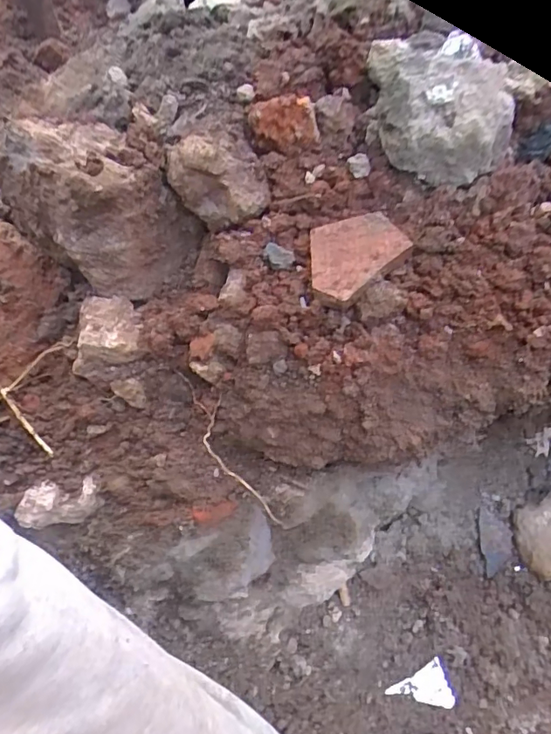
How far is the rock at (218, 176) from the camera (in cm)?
27.7
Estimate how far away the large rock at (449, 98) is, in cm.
27.3
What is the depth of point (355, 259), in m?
0.257
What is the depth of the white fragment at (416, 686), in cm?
38.6
